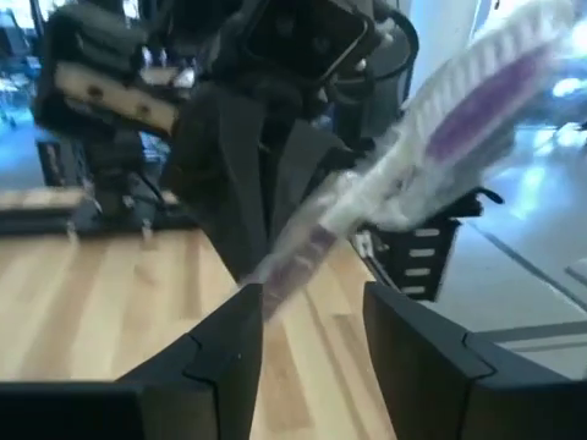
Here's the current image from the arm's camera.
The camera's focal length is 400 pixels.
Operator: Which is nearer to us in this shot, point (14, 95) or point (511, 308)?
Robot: point (511, 308)
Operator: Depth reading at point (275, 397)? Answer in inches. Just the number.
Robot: 14.0
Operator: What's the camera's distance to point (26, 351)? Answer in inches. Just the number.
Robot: 15.0
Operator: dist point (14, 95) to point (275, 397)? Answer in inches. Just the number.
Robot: 180.1
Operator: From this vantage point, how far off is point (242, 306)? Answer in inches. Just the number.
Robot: 3.4
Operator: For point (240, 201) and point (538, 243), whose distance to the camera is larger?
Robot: point (538, 243)
